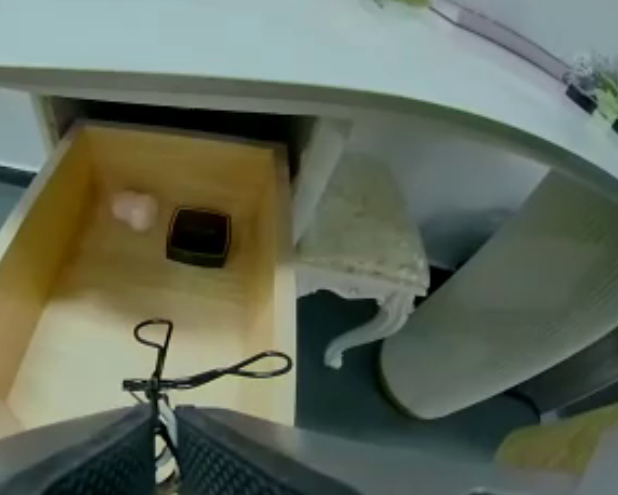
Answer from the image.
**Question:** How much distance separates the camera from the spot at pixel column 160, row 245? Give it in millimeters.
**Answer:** 318 millimeters

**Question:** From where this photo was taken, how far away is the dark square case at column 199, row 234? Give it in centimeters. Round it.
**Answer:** 32 centimeters

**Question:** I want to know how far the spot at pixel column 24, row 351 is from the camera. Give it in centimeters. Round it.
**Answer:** 20 centimeters

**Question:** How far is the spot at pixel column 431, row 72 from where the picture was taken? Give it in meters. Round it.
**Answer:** 0.21 meters

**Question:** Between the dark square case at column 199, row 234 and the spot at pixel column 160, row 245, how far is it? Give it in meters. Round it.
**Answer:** 0.04 meters

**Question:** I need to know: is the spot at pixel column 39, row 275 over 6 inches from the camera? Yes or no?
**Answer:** Yes

